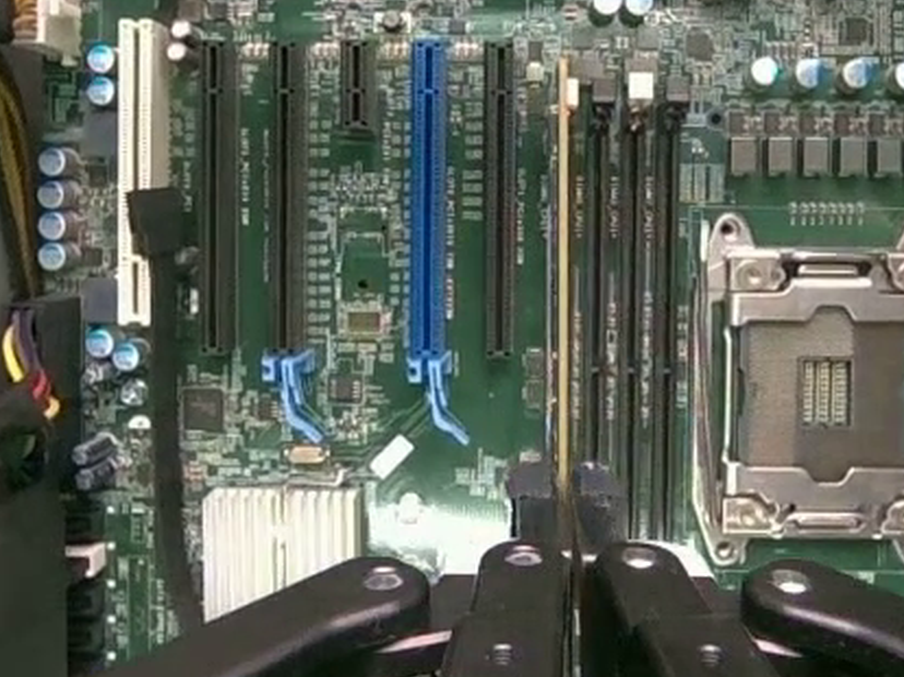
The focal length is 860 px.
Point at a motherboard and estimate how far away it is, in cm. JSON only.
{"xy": [448, 88], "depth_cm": 25.1}
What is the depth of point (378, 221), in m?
0.252
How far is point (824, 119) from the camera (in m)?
0.249
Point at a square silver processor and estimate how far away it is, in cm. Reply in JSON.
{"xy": [826, 348], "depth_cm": 24.8}
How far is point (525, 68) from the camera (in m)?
0.250
